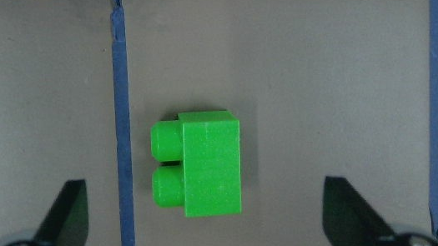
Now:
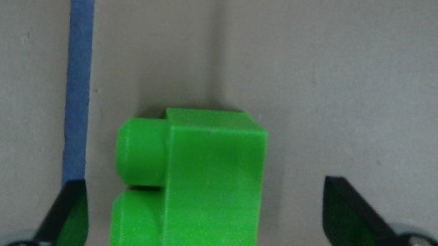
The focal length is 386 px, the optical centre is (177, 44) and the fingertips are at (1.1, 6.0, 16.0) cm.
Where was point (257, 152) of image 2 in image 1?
[235, 132]
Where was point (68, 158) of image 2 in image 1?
[120, 152]
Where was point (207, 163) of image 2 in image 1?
[205, 143]
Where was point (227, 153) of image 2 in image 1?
[217, 136]
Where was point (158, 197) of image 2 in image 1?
[180, 167]
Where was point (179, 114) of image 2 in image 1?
[186, 116]
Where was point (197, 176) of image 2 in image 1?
[201, 151]
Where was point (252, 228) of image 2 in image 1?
[237, 177]
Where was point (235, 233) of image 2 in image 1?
[227, 182]
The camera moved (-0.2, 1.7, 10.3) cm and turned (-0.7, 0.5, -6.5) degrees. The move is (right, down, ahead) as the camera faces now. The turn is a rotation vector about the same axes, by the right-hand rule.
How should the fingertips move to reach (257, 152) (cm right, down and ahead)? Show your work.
Same point in image 1: (235, 132)
Lens distortion: small
With the camera's turn undone = (235, 132) rotated by (0.7, -0.5, 6.5) degrees = (221, 133)
Parallax in x = 221 − 257 = -36 px
Pixels from centre = 221 − 177 = 44 px
Depth = (focal length × move right − pixels from centre × move ahead) ÷ parallax = (386 × (-0.2) − 44 × 10.3) ÷ (-36) = (-77.2 − 453.2) ÷ (-36) = -530.4 ÷ (-36) = 14.7 cm
Right of the camera = (x − centre x) × depth ÷ focal length = (257 − 177) × 14.7 ÷ 386 = 3.0 cm
Down from the camera = (y − centre y) × depth ÷ focal length = (152 − 44) × 14.7 ÷ 386 = 4.1 cm
From the fingertips = (right, down, depth) − fingertips = (3.0, 4.1, 14.7) − (1.1, 6.0, 16.0) = (1.9, -1.9, -1.3) cm
Is that point where the fingertips would close? no
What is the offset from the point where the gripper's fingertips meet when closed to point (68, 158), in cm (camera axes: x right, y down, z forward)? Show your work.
Same point in image 1: (120, 152)
Lens distortion: small
With the camera's turn undone = (120, 152) rotated by (0.7, -0.5, 6.5) degrees = (105, 140)
Parallax in x = 105 − 68 = 37 px
Pixels from centre = 105 − 177 = -72 px
Depth = (focal length × move right − pixels from centre × move ahead) ÷ parallax = (386 × (-0.2) − (-72) × 10.3) ÷ 37 = (-77.2 − (-741.6)) ÷ 37 = 664.4 ÷ 37 = 18.0 cm
Right of the camera = (x − centre x) × depth ÷ focal length = (68 − 177) × 18.0 ÷ 386 = -5.1 cm
Down from the camera = (y − centre y) × depth ÷ focal length = (158 − 44) × 18.0 ÷ 386 = 5.3 cm
From the fingertips = (right, down, depth) − fingertips = (-5.1, 5.3, 18.0) − (1.1, 6.0, 16.0) = (-6.2, -0.7, 2.0) cm
Is that point where the fingertips would close? no
